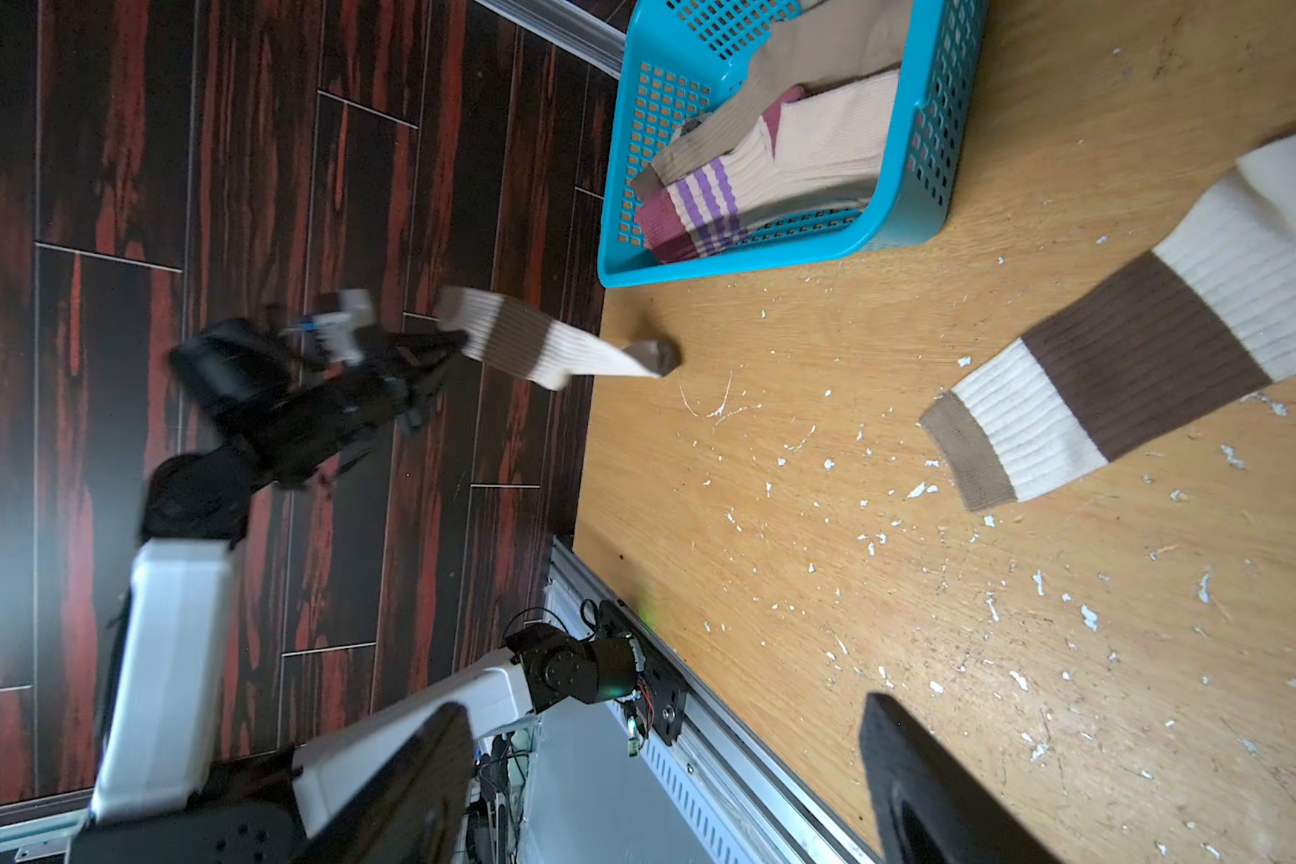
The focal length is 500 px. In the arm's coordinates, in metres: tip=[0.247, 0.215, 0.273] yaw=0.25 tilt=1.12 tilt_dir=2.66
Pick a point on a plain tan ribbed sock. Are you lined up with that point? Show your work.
Plain tan ribbed sock: at (845, 38)
Spot straight below the gripper: (1129, 617)
Gap right in the image ≈ -0.093 m
Gap up in the image ≈ 0.358 m
Image right, in the arm's axes = (cos(yaw), sin(yaw)) = (cos(0.25), sin(0.25)) = (0.969, 0.247)
Image up, in the arm's axes = (-sin(yaw), cos(yaw)) = (-0.247, 0.969)
Move = gap right * image right + gap up * image up = -0.093 * (0.969, 0.247) + 0.358 * (-0.247, 0.969) = (-0.179, 0.324) m
Target = tip + move = (0.247, 0.215) + (-0.179, 0.324) = (0.068, 0.539) m
Length of the move = sqrt((-0.179)^2 + 0.324^2) = 0.370 m
Lined up (within 0.02 m)? 0.370 >= 0.02, so no
